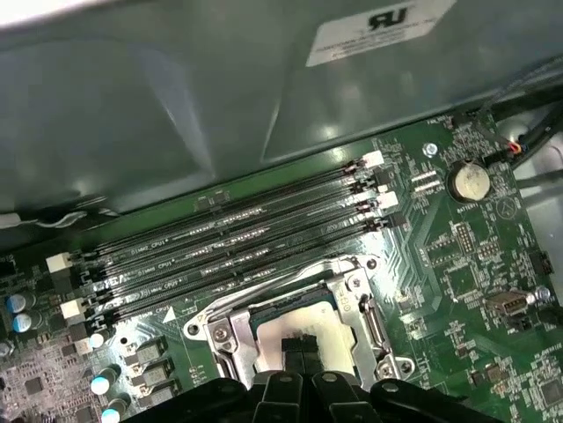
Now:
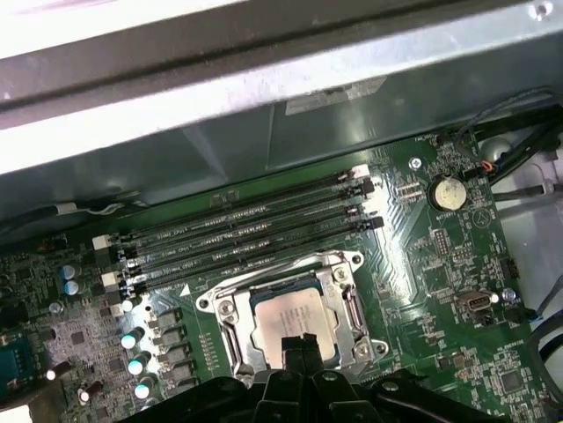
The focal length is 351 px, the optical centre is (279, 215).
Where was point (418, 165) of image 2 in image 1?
[433, 151]
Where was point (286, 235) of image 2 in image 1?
[288, 241]
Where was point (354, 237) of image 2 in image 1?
[367, 238]
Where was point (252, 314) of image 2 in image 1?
[253, 338]
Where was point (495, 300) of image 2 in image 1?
[531, 300]
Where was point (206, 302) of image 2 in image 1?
[196, 328]
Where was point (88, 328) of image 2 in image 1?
[47, 372]
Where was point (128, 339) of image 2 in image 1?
[100, 382]
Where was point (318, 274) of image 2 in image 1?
[330, 284]
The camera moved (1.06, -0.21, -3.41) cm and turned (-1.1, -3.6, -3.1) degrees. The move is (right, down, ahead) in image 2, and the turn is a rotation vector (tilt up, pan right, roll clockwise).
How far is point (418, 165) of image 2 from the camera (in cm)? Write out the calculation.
In image 1: (433, 151)
Lens distortion: small
Corrected for the turn = (433, 151) rotated by (1.1, 3.6, 3.1) degrees = (464, 151)
Shift in x = 464 - 418 = 46 px
Pixels from centre = 464 - 279 = 185 px
Depth = (focal length * move right - pixels from centre * move ahead) / shift = (351 * 1.06 - 185 * (-3.41)) / 46 = (372.06 - (-630.85)) / 46 = 1002.91 / 46 = 21.8 cm
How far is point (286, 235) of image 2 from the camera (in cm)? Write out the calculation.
In image 1: (288, 241)
Lens distortion: small
Corrected for the turn = (288, 241) rotated by (1.1, 3.6, 3.1) degrees = (309, 235)
Shift in x = 309 - 286 = 23 px
Pixels from centre = 309 - 279 = 30 px
Depth = (focal length * move right - pixels from centre * move ahead) / shift = (351 * 1.06 - 30 * (-3.41)) / 23 = (372.06 - (-102.3)) / 23 = 474.36 / 23 = 20.6 cm
